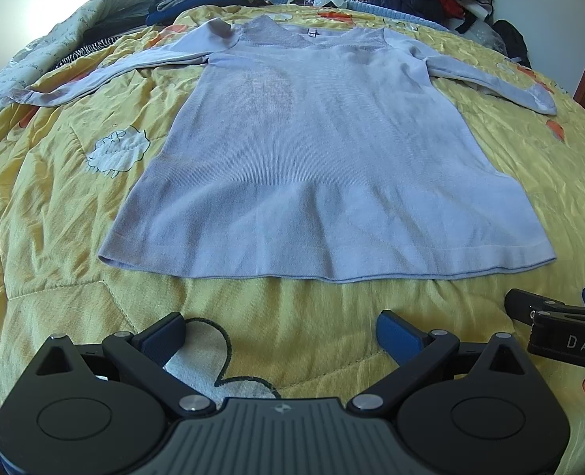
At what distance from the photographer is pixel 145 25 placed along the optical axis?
2.023ft

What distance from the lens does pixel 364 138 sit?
226 mm

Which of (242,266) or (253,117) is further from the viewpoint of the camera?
(253,117)

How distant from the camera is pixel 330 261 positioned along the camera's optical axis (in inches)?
6.14

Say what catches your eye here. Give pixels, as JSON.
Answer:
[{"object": "patterned blanket", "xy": [49, 42]}]

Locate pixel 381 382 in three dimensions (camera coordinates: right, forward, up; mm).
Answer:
(23, 67, -37)

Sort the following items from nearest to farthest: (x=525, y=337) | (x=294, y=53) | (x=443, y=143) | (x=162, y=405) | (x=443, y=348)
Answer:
(x=162, y=405)
(x=443, y=348)
(x=525, y=337)
(x=443, y=143)
(x=294, y=53)

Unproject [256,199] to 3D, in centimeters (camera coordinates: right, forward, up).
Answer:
(-2.2, 17.7, 2.3)

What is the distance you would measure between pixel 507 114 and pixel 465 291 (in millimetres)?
337

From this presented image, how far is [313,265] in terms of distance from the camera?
0.498ft

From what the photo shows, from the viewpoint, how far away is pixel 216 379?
0.12m

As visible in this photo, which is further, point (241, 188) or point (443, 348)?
point (241, 188)

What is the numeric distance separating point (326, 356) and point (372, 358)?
0.02m

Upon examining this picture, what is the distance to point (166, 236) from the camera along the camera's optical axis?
158mm

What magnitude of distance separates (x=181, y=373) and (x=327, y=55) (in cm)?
39.9

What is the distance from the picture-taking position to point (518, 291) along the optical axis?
5.62 inches

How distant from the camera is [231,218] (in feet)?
0.55

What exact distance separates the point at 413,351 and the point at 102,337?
0.503 ft
